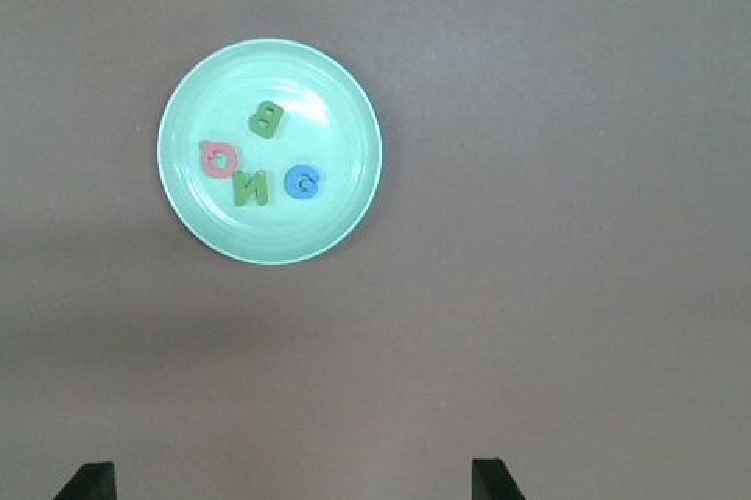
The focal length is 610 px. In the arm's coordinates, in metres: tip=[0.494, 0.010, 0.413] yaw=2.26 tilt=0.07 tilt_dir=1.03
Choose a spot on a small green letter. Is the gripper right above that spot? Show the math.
Small green letter: pixel (265, 120)
Where the gripper would land: (307, 235)
Offset right in the picture ~ -0.036 m
Offset up in the picture ~ 0.106 m
Picture right, in the arm's axes = (cos(yaw), sin(yaw)) = (cos(2.26), sin(2.26)) = (-0.636, 0.772)
Picture up, in the arm's axes = (-sin(yaw), cos(yaw)) = (-0.772, -0.636)
Move = offset right * picture right + offset up * picture up = -0.036 * (-0.636, 0.772) + 0.106 * (-0.772, -0.636) = (-0.059, -0.095) m
New position = tip + move = (0.494, 0.010) + (-0.059, -0.095) = (0.435, -0.085) m
Distance to move = sqrt((-0.059)**2 + (-0.095)**2) = 0.112 m
Lined up (within 0.02 m)? 0.112 >= 0.02, so no
